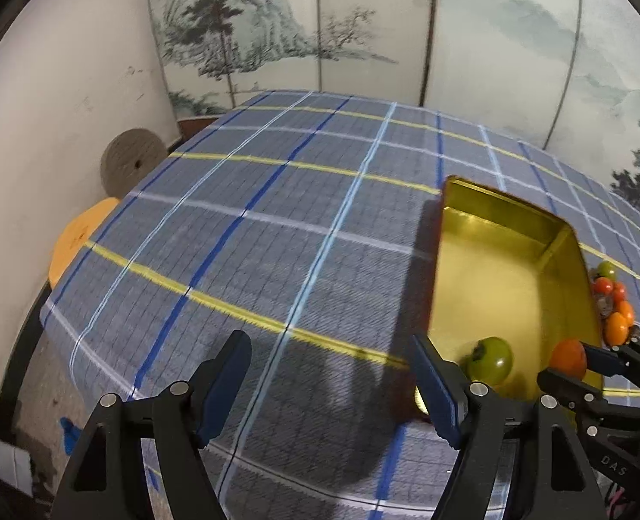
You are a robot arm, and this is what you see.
The surface at [276, 286] has a depth from the camera of 226 mm.
The distance separating the surface at [529, 299] and the surface at [348, 308] is roughly 186 mm.
A string stretched from the surface at [276, 286] to the surface at [381, 444] would measure 152 mm.
As the crow flies, the surface at [231, 440] to the surface at [132, 363] is 114 mm.
The surface at [381, 444] is at a depth of 144 mm.
From the viewpoint of this photo, the surface at [132, 363] is 178 mm away.
From the viewpoint of this photo, the surface at [241, 314] is 210 mm away.
